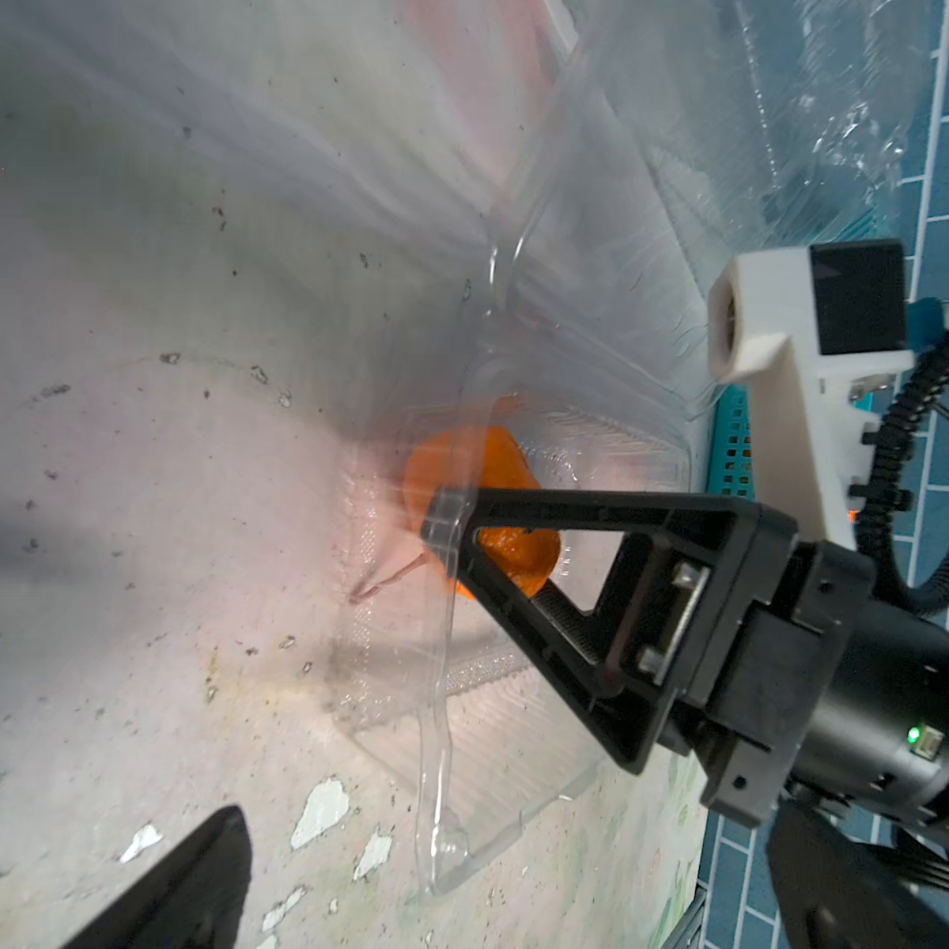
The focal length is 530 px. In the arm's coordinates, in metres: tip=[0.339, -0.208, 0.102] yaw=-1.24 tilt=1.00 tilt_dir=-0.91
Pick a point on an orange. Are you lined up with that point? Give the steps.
Orange: at (524, 551)
Spot straight below the gripper: (244, 667)
Error right in the image ~ 0.069 m
Error up in the image ~ 0.021 m
Image right, in the arm's axes = (cos(yaw), sin(yaw)) = (cos(-1.24), sin(-1.24)) = (0.325, -0.946)
Image up, in the arm's axes = (-sin(yaw), cos(yaw)) = (0.946, 0.325)
Move = error right * image right + error up * image up = 0.069 * (0.325, -0.946) + 0.021 * (0.946, 0.325) = (0.042, -0.058) m
Target = tip + move = (0.339, -0.208) + (0.042, -0.058) = (0.381, -0.266) m
Length of the move = sqrt(0.042**2 + (-0.058)**2) = 0.072 m
Lined up (within 0.02 m)? 0.072 >= 0.02, so no
